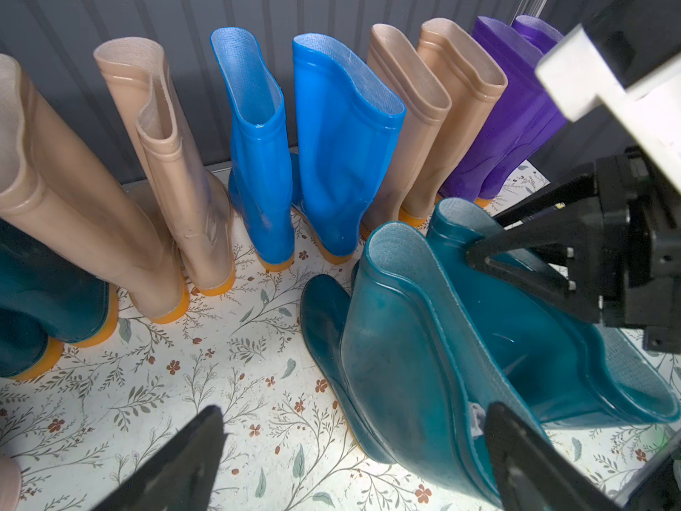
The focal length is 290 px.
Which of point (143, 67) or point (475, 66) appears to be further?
point (475, 66)

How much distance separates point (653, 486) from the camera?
1.148 feet

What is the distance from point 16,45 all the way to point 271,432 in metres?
0.558

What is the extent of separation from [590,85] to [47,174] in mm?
337

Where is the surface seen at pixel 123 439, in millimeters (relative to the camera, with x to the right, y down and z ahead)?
(-252, 200, 344)

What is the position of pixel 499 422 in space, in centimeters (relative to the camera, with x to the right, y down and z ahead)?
(4.8, 4.7, 8.4)

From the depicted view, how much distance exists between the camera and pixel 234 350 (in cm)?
40.5

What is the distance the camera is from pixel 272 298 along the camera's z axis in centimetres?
45.0

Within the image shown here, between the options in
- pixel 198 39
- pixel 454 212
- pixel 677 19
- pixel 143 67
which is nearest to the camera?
pixel 677 19

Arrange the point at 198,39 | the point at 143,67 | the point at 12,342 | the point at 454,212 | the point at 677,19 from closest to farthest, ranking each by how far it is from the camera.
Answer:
the point at 677,19 → the point at 454,212 → the point at 143,67 → the point at 12,342 → the point at 198,39

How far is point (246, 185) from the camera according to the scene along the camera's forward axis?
32.6 cm

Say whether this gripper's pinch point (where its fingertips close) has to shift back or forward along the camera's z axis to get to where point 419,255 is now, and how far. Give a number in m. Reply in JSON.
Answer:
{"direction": "forward", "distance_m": 0.089}

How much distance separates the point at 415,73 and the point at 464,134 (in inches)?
4.14

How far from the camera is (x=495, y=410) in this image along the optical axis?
0.286ft

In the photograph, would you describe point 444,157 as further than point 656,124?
Yes

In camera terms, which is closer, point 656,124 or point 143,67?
point 656,124

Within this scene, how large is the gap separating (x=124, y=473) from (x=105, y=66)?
1.290 feet

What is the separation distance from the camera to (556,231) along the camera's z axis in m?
0.148

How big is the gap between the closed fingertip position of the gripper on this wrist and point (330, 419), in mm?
311

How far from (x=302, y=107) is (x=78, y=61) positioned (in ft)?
1.100

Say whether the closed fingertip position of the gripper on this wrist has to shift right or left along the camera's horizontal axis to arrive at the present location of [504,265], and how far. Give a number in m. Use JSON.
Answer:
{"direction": "right", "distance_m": 0.104}

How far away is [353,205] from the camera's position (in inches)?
14.92

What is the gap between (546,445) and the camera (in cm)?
7.0

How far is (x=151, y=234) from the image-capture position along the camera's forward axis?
1.229 ft

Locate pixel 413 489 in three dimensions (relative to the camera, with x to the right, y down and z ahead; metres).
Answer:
(0.087, 0.260, 0.337)

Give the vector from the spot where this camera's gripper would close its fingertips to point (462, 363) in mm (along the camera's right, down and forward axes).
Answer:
(61, 4, 55)

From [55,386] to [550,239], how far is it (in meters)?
0.536
